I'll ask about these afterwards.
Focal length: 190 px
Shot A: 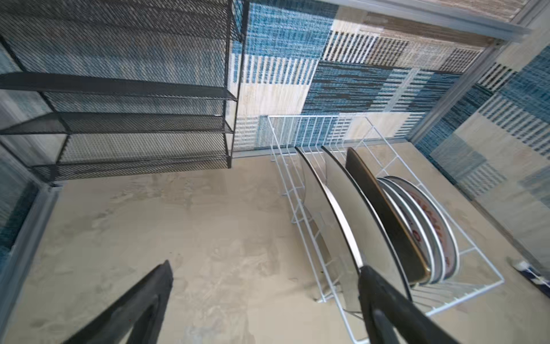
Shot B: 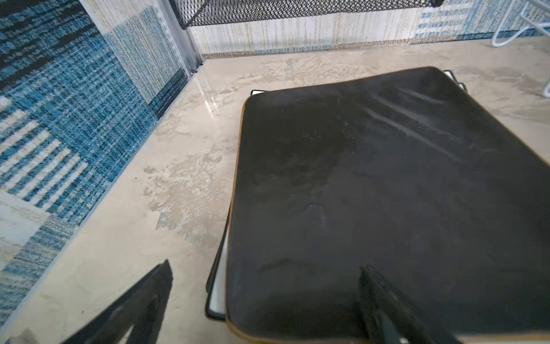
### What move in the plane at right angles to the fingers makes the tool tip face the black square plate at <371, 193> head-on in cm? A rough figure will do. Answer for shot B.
7 centimeters to the right and 2 centimeters up, roughly.

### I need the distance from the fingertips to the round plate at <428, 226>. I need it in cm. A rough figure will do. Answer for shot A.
It measures 34 centimeters.

